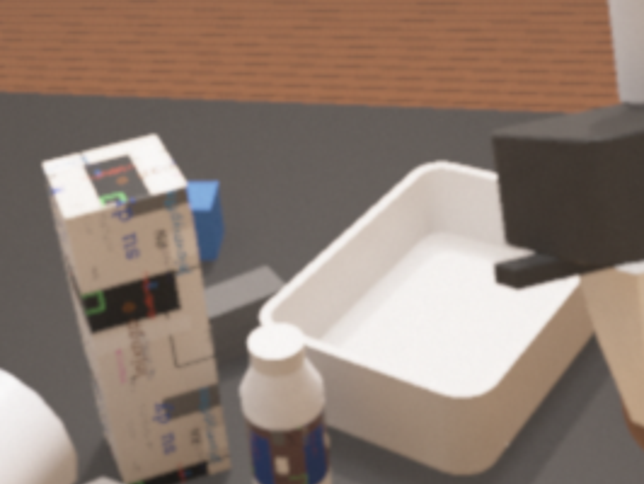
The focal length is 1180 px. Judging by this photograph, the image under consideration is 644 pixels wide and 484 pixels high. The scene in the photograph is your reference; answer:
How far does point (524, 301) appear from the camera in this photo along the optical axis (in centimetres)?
83.3

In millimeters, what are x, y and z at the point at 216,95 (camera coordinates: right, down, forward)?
(-255, -354, 2844)

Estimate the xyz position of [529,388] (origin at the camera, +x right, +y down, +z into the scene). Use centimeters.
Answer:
(12.4, 8.8, 72.5)

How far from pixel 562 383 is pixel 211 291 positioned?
23.7cm

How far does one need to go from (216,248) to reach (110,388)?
0.889ft

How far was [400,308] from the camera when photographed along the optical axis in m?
0.83

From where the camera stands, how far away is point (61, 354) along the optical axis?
822 mm

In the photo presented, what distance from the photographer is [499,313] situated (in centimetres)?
82.3

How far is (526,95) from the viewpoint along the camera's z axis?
271.4 centimetres

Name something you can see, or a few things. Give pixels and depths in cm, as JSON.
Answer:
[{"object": "bottle", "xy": [284, 422], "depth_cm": 64.4}, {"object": "block", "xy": [238, 310], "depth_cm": 78.8}]

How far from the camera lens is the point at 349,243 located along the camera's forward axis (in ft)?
2.67

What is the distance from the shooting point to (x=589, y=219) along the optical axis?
0.28 meters

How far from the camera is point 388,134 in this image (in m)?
1.06
